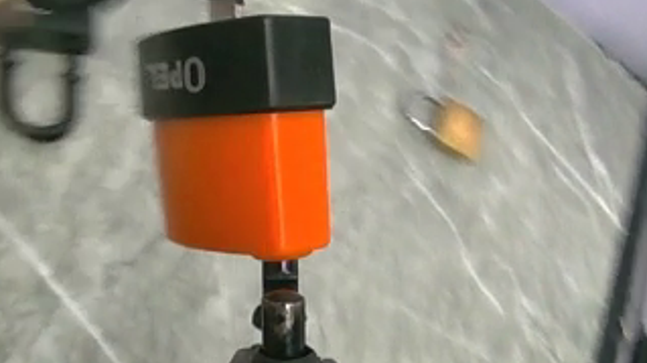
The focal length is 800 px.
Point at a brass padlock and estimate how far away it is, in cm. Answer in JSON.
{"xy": [445, 122], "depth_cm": 52.7}
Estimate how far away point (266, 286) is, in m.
0.146
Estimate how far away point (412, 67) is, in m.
0.541
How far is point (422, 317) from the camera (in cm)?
48.2
